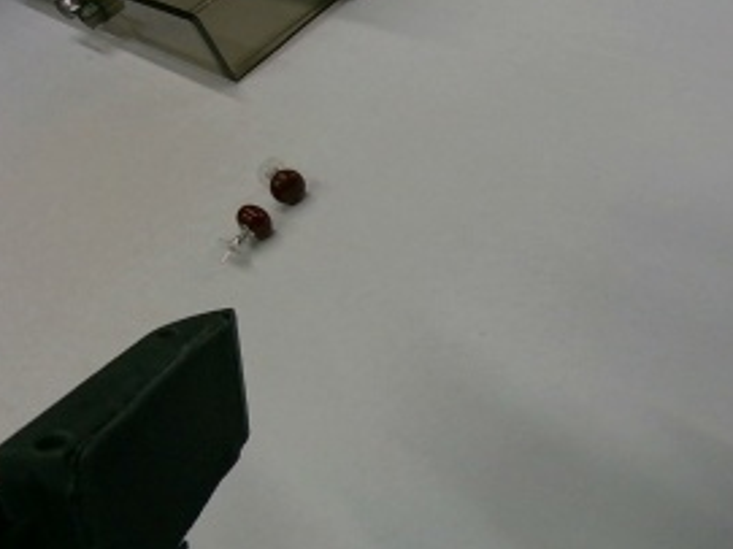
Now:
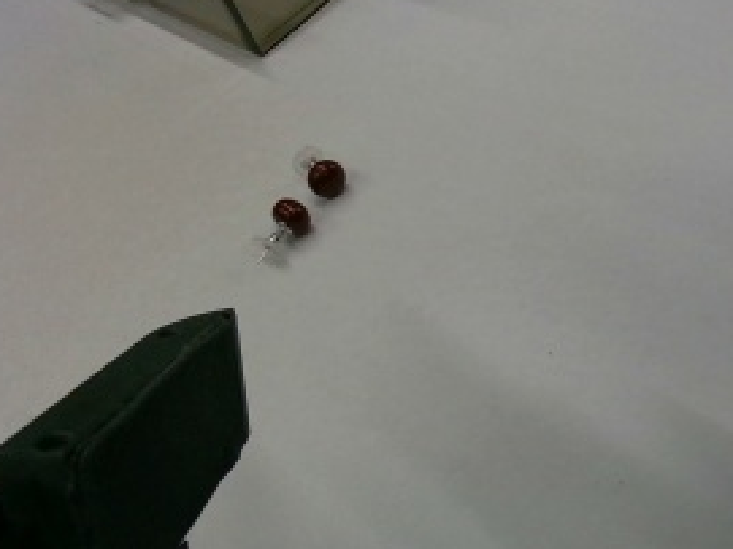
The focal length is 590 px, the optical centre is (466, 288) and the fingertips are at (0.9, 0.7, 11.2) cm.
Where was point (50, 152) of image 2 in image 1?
[40, 173]
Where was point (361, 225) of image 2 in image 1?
[321, 229]
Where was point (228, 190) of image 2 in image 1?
[200, 200]
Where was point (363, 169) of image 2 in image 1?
[324, 178]
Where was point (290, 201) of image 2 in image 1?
[253, 207]
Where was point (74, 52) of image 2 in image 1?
[66, 84]
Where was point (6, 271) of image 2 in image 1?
out of view
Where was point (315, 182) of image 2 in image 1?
[276, 190]
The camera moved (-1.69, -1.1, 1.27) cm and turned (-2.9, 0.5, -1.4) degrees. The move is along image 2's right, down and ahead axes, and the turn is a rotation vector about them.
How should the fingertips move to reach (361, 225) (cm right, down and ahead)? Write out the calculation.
In image 1: (321, 229)
Lens distortion: small
Corrected for the turn = (321, 229) rotated by (2.9, -0.5, 1.4) degrees = (316, 195)
Disparity in x = 316 - 361 = -45 px
Pixels from centre = 316 - 466 = -150 px
Depth = (focal length * move right - pixels from centre * move ahead) / disparity = (590 * (-1.69) - (-150) * 1.27) / (-45) = (-997.1 - (-190.5)) / (-45) = -806.6 / (-45) = 17.9 cm
Right of the camera = (x - centre x) * depth / focal length = (361 - 466) * 17.9 / 590 = -3.2 cm
Down from the camera = (y - centre y) * depth / focal length = (225 - 288) * 17.9 / 590 = -1.9 cm
From the fingertips = (right, down, depth) - fingertips = (-3.2, -1.9, 17.9) - (0.9, 0.7, 11.2) = (-4.1, -2.6, 6.7) cm
Between the fingers? no
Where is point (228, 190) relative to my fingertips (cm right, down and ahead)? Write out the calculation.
In image 1: (200, 200)
Lens distortion: small
Corrected for the turn = (200, 200) rotated by (2.9, -0.5, 1.4) degrees = (194, 162)
Disparity in x = 194 - 228 = -34 px
Pixels from centre = 194 - 466 = -272 px
Depth = (focal length * move right - pixels from centre * move ahead) / disparity = (590 * (-1.69) - (-272) * 1.27) / (-34) = (-997.1 - (-345.44)) / (-34) = -651.66 / (-34) = 19.2 cm
Right of the camera = (x - centre x) * depth / focal length = (228 - 466) * 19.2 / 590 = -7.7 cm
Down from the camera = (y - centre y) * depth / focal length = (190 - 288) * 19.2 / 590 = -3.2 cm
From the fingertips = (right, down, depth) - fingertips = (-7.7, -3.2, 19.2) - (0.9, 0.7, 11.2) = (-8.6, -3.9, 8.0) cm
Between the fingers? no
